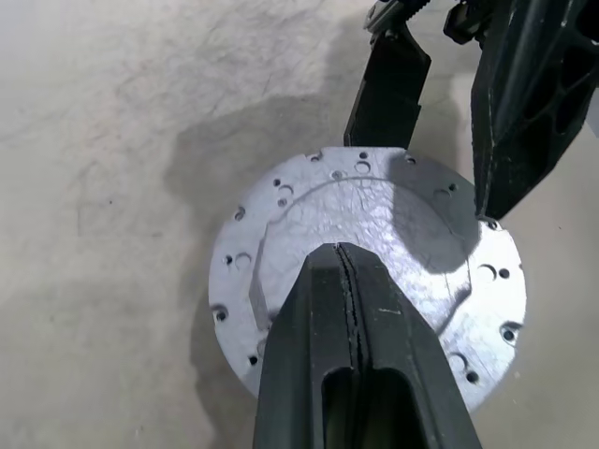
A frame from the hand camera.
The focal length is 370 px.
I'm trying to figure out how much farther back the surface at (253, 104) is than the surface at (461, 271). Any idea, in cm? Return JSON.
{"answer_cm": 7.4}
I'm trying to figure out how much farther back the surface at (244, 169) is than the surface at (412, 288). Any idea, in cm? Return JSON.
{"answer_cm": 5.9}
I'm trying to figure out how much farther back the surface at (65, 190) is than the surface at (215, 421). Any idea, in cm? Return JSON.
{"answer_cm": 4.6}
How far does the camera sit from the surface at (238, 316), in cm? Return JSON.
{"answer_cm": 10.1}
